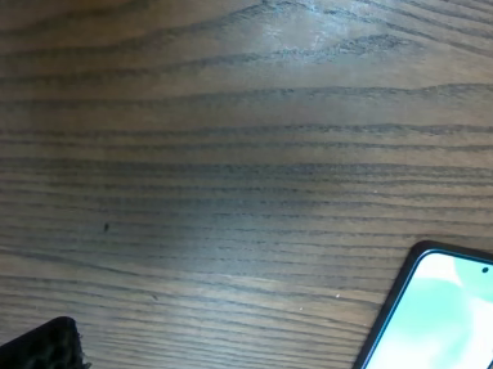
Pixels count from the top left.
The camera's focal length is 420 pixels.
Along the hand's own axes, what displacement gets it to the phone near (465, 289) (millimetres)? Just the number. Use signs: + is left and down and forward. (-92, 64, 97)
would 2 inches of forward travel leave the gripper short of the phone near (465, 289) Yes
